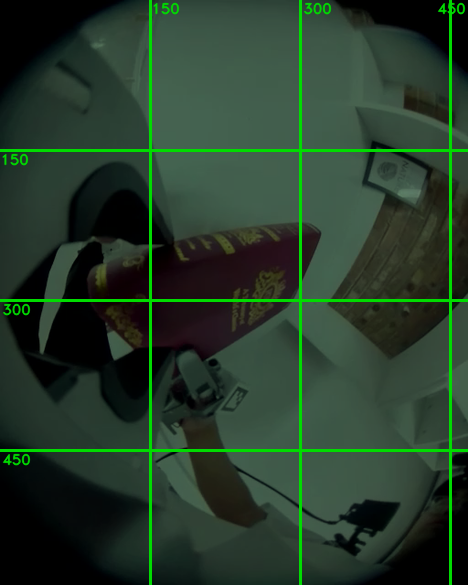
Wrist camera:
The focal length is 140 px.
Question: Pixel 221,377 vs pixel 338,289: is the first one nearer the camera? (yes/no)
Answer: yes

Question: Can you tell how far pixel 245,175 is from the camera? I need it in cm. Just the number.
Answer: 12.5

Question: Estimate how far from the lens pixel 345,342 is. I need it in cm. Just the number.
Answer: 48.8

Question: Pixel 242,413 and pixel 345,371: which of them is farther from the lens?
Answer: pixel 242,413

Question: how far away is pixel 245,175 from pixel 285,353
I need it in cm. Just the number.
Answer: 86.4

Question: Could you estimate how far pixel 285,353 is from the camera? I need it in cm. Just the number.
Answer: 77.9

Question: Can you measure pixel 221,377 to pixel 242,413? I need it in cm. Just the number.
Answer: 55.2

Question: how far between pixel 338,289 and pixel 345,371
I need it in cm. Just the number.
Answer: 39.1

